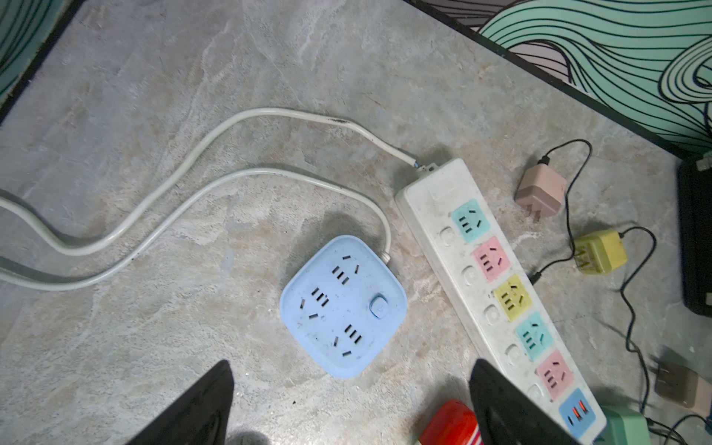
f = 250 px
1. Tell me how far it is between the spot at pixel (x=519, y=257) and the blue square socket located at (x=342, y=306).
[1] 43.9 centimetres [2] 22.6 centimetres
2
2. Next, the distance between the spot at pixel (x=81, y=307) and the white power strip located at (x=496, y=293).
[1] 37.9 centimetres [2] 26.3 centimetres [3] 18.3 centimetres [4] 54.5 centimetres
1
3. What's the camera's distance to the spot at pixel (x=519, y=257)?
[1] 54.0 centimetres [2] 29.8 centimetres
2
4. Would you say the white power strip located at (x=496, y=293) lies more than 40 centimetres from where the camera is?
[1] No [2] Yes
1
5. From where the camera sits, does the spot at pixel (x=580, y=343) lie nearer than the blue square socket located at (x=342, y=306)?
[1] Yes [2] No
2
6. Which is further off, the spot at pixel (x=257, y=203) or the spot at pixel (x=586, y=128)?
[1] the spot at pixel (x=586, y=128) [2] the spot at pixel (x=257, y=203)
1
